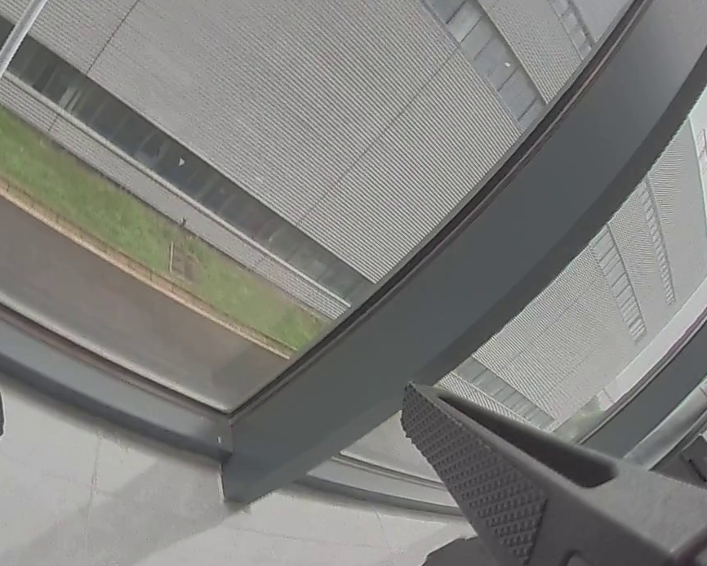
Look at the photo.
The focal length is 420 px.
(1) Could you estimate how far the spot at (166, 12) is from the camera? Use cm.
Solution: 37.7 centimetres.
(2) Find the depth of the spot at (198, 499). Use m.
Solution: 0.690 metres.
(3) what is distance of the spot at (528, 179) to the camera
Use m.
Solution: 0.660 metres.
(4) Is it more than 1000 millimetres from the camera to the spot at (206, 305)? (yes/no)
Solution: No.
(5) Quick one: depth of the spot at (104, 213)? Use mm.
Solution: 499 millimetres.
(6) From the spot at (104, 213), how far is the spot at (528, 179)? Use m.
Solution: 0.627 metres.
